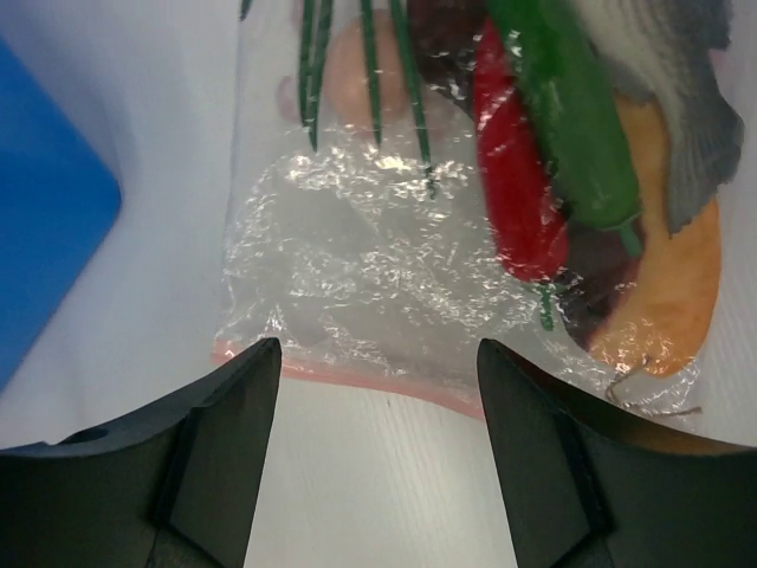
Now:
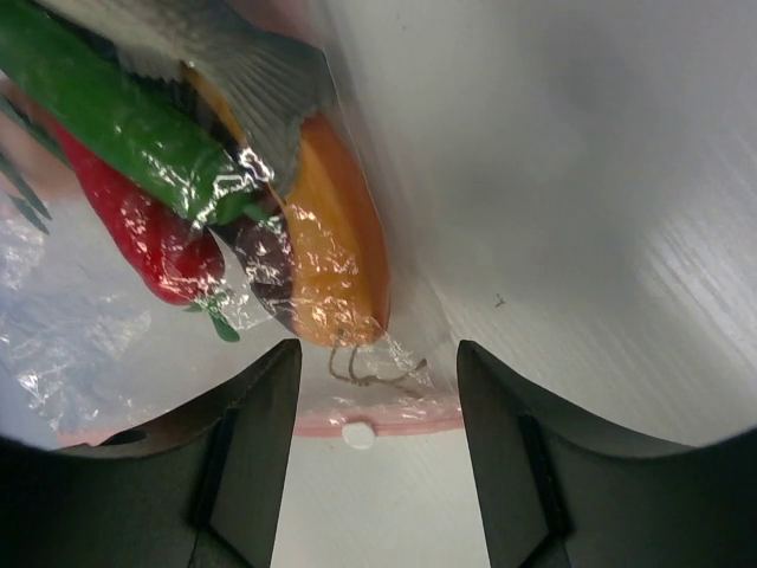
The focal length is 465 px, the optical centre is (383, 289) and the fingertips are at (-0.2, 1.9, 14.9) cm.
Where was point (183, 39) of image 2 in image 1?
[678, 80]
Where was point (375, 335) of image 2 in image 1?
[672, 371]
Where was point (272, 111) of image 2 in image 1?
[705, 166]
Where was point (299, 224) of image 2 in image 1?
[664, 260]
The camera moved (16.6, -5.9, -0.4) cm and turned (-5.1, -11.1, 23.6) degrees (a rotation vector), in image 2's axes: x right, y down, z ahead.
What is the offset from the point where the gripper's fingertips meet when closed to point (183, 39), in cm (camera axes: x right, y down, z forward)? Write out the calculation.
Match in image 1: (678, 80)
Lens distortion: small
Corrected for the turn = (678, 80) rotated by (5.1, 11.1, -23.6) degrees = (696, -151)
Disparity in x = 696 - 183 = 513 px
Pixels from centre = 696 - 383 = 313 px
Depth = (focal length * move right - pixels from centre * move ahead) / disparity = (465 * 16.6 - 313 * (-0.4)) / 513 = (7719 - (-125.2)) / 513 = 7844.2 / 513 = 15.3 cm
Right of the camera = (x - centre x) * depth / focal length = (183 - 383) * 15.3 / 465 = -6.6 cm
Down from the camera = (y - centre y) * depth / focal length = (39 - 289) * 15.3 / 465 = -8.2 cm
From the fingertips = (right, down, depth) - fingertips = (-6.6, -8.2, 15.3) - (-0.2, 1.9, 14.9) = (-6.4, -10.1, 0.4) cm
Would closing now pinch that exact spot? no
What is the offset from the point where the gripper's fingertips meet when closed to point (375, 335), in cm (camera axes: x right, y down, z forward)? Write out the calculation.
Match in image 1: (672, 371)
Lens distortion: small
Corrected for the turn = (672, 371) rotated by (5.1, 11.1, -23.6) degrees = (816, 178)
Disparity in x = 816 - 375 = 441 px
Pixels from centre = 816 - 383 = 433 px
Depth = (focal length * move right - pixels from centre * move ahead) / disparity = (465 * 16.6 - 433 * (-0.4)) / 441 = (7719 - (-173.2)) / 441 = 7892.2 / 441 = 17.9 cm
Right of the camera = (x - centre x) * depth / focal length = (375 - 383) * 17.9 / 465 = -0.3 cm
Down from the camera = (y - centre y) * depth / focal length = (335 - 289) * 17.9 / 465 = 1.8 cm
From the fingertips = (right, down, depth) - fingertips = (-0.3, 1.8, 17.9) - (-0.2, 1.9, 14.9) = (-0.1, -0.1, 3.0) cm
Would closing now pinch that exact spot? no
